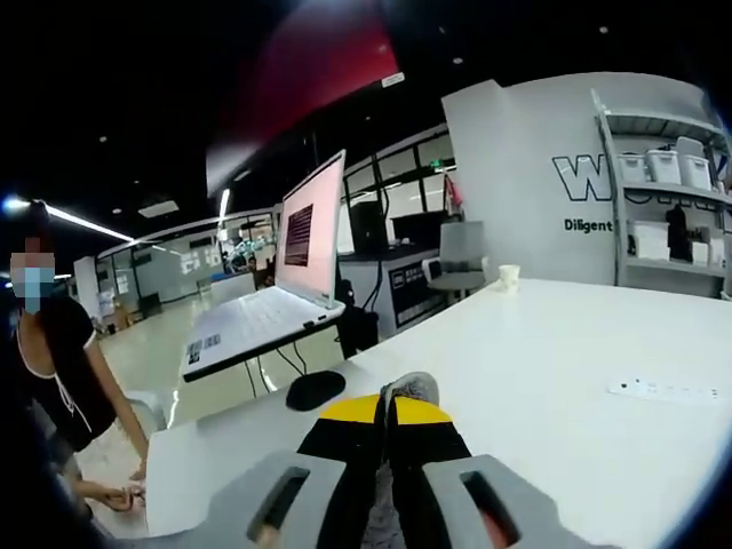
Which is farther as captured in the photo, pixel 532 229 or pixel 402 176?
pixel 402 176

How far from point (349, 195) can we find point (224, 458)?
5.191 meters

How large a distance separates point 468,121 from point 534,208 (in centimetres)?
118.7

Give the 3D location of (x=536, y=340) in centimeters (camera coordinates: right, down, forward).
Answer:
(31.0, 10.6, 39.3)

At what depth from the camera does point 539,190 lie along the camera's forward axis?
1.857m

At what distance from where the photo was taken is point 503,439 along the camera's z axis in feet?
0.670

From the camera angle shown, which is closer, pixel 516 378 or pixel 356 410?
pixel 356 410

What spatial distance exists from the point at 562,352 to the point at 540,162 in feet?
7.623

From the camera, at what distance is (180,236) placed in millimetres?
4362

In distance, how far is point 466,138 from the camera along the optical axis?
2.168 metres

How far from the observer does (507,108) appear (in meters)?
1.731

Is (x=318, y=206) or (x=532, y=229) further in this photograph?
(x=532, y=229)

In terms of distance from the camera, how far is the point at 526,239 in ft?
6.845

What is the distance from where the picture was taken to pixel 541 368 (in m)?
0.307

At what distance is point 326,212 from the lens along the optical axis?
362 mm

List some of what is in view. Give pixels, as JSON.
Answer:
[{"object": "open laptop", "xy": [279, 291]}]

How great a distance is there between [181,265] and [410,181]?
5.578 m

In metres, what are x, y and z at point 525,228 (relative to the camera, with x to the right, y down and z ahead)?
(1.478, -0.586, 2.065)
